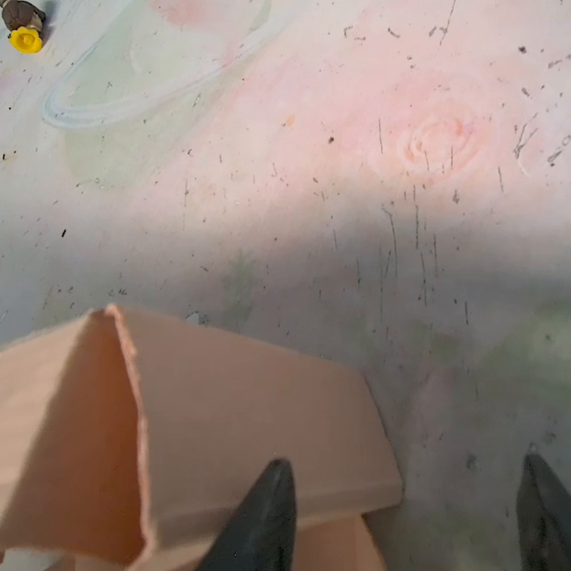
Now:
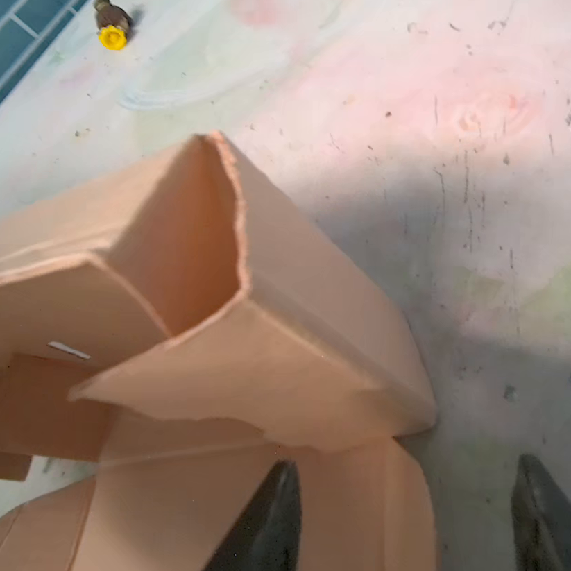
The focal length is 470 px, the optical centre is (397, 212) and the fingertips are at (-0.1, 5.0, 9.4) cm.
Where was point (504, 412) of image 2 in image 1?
[467, 483]
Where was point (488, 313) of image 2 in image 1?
[446, 375]
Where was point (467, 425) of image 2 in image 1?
[433, 497]
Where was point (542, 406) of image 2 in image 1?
[504, 476]
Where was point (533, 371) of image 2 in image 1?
[493, 439]
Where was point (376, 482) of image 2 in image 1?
[349, 558]
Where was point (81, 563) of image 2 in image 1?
out of view
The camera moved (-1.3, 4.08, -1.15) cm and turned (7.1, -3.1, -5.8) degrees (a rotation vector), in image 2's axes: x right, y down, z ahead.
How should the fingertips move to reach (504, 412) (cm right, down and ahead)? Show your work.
In image 1: (467, 483)
Lens distortion: small
With the camera's turn undone = (467, 483) rotated by (-7.1, 3.1, 5.8) degrees = (467, 578)
Shift in y = 578 - 412 = 166 px
Pixels from centre = 578 - 212 = 366 px
Depth = (focal length × move down - pixels from centre × move ahead) / shift = (470 × 4.08 - 366 × (-1.15)) / 166 = (1917.6 - (-420.9)) / 166 = 2338.5 / 166 = 14.1 cm
Right of the camera ≈ 3.2 cm
Down from the camera ≈ 5.6 cm
From the fingertips = (right, down, depth) - fingertips = (3.2, 5.6, 14.1) - (-0.1, 5.0, 9.4) = (3.3, 0.6, 4.7) cm
Is that point where the fingertips would close? no
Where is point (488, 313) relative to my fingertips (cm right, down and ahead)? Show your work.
In image 1: (446, 375)
Lens distortion: small
With the camera's turn undone = (446, 375) rotated by (-7.1, 3.1, 5.8) degrees = (454, 451)
Shift in y = 451 - 313 = 138 px
Pixels from centre = 451 - 212 = 239 px
Depth = (focal length × move down - pixels from centre × move ahead) / shift = (470 × 4.08 - 239 × (-1.15)) / 138 = (1917.6 - (-274.85)) / 138 = 2192.45 / 138 = 15.9 cm
Right of the camera ≈ 3.0 cm
Down from the camera ≈ 3.2 cm
From the fingertips = (right, down, depth) - fingertips = (3.0, 3.2, 15.9) - (-0.1, 5.0, 9.4) = (3.1, -1.8, 6.5) cm
Is that point where the fingertips would close? no
